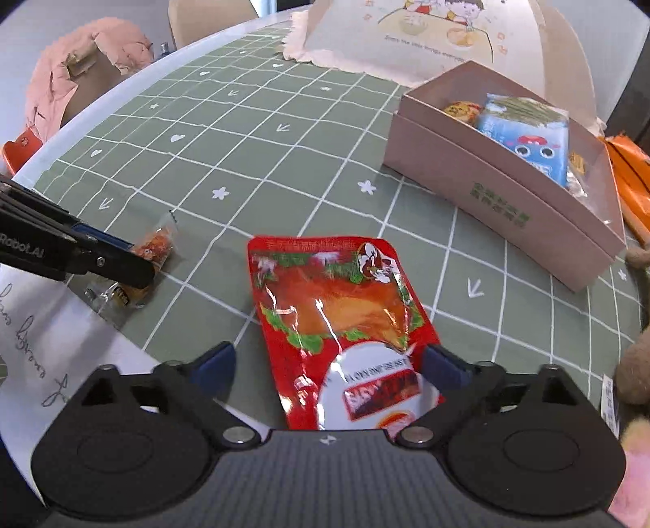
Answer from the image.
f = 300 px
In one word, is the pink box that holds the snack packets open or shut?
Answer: Open
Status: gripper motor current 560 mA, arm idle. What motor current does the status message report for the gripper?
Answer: 560 mA
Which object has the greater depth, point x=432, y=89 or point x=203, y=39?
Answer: Point x=203, y=39.
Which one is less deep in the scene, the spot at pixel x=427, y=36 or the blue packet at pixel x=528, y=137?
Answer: The blue packet.
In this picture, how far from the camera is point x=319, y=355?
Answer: 11.6 cm.
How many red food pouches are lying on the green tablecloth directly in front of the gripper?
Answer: One pouch
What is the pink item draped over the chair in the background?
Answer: It is a pink jacket.
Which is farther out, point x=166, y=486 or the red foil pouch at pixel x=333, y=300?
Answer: The red foil pouch at pixel x=333, y=300.
